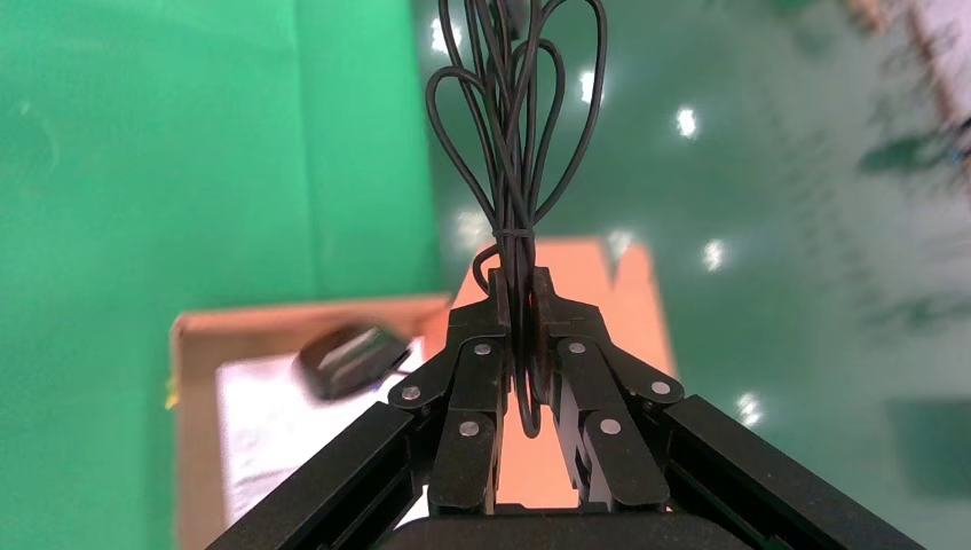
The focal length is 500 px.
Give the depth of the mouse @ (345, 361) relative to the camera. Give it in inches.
12.9
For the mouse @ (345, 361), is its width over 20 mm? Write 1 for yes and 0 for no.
1
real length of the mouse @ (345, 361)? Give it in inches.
2.6
